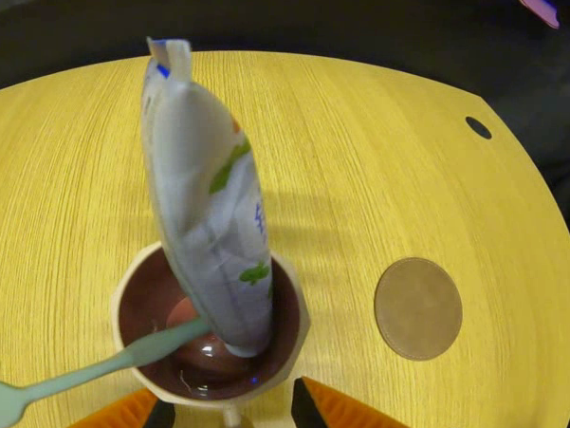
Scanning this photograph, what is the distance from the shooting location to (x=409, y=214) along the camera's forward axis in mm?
277

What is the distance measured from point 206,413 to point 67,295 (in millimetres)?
147

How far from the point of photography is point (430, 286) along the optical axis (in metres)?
0.242

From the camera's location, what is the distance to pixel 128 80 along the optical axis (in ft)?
1.061

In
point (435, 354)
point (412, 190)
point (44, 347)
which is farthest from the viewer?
point (412, 190)

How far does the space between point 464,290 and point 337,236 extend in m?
0.143

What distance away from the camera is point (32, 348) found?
0.149 m

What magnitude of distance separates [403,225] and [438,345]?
0.126 meters

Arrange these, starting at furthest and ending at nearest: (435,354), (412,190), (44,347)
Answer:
1. (412,190)
2. (435,354)
3. (44,347)

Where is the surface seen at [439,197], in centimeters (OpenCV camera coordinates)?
(16.7, -2.6, 29.8)

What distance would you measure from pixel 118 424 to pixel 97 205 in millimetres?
205

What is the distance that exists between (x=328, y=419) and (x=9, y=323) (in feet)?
0.814

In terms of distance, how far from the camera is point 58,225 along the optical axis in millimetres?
208

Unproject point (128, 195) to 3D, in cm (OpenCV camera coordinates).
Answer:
(-13.2, -2.2, 23.5)

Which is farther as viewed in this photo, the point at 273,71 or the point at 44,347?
the point at 273,71

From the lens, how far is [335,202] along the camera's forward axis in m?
0.266

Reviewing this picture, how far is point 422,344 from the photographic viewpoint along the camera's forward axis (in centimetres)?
21.4

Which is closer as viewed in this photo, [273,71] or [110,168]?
[110,168]

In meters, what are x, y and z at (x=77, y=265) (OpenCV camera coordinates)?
(-0.162, 0.040, 0.195)

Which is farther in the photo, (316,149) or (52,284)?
(316,149)

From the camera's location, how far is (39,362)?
14.5 cm

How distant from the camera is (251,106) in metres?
0.317

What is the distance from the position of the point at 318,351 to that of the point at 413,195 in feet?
0.642
